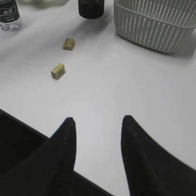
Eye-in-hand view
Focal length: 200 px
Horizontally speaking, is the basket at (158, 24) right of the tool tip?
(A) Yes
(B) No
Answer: (A) Yes
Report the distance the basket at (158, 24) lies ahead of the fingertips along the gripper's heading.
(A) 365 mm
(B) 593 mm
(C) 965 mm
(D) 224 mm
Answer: (A) 365 mm
